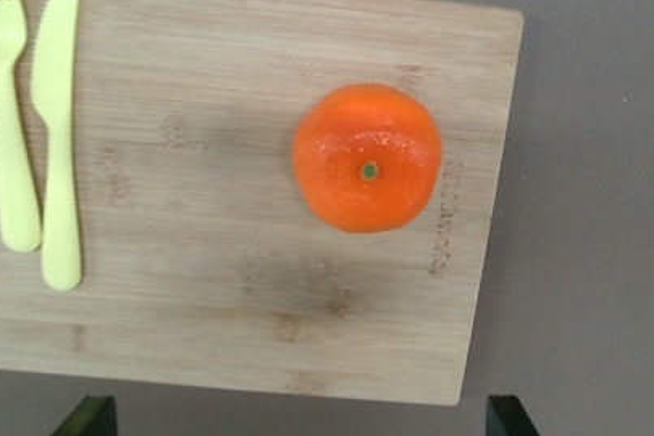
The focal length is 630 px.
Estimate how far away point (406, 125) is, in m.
0.291
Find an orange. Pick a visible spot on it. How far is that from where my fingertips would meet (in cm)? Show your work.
Where the fingertips would meet: at (303, 409), depth ≈ 16.4 cm
Orange: at (367, 142), depth ≈ 28.7 cm
Ahead = object depth − fingertip depth = 28.7 − 16.4 = 12.3 cm
Right of the fingertips ≈ 2.1 cm
Down from the fingertips ≈ -7.6 cm
Total distance = √(ahead² + right² + down²) = √(12.3² + 2.1² + (-7.6)²) = 14.6 cm
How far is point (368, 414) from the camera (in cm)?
40.0
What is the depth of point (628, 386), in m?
0.401
